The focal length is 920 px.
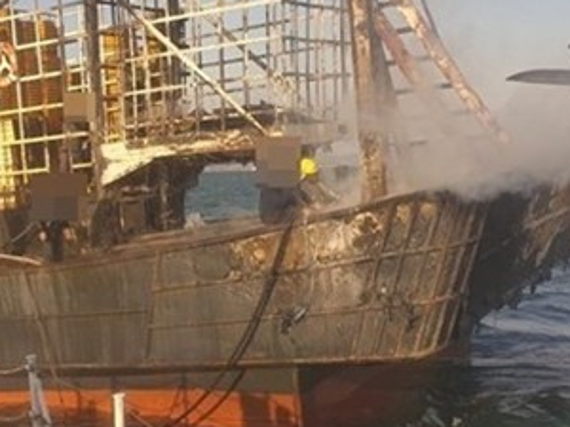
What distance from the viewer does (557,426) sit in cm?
1398

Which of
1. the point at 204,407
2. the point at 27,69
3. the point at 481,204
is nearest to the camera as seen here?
the point at 481,204

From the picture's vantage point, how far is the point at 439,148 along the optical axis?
10009mm

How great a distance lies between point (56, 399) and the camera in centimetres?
1306

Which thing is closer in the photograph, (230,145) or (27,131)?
(230,145)

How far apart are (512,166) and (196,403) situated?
196 inches

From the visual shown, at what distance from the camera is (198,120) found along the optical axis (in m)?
12.5

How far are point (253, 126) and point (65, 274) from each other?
3153mm

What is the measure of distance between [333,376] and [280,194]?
8.20 feet

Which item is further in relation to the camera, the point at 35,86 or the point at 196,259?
the point at 35,86

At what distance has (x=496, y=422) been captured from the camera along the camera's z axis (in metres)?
14.1

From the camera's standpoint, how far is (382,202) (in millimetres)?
10168

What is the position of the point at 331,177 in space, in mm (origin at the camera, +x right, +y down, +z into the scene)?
(638, -509, 13001)

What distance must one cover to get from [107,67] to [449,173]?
19.6 feet

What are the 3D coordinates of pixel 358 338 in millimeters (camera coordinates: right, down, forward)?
(805, 1399, 10575)

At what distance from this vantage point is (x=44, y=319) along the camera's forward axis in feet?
40.3

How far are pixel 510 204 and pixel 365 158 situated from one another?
1783 millimetres

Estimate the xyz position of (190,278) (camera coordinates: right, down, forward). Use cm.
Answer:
(-116, 79, 1130)

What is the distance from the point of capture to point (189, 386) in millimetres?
11757

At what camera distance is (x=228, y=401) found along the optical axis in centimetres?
1171

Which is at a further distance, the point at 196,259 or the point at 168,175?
the point at 168,175

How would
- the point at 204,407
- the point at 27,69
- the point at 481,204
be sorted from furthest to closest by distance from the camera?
the point at 27,69, the point at 204,407, the point at 481,204

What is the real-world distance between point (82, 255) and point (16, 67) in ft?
11.0
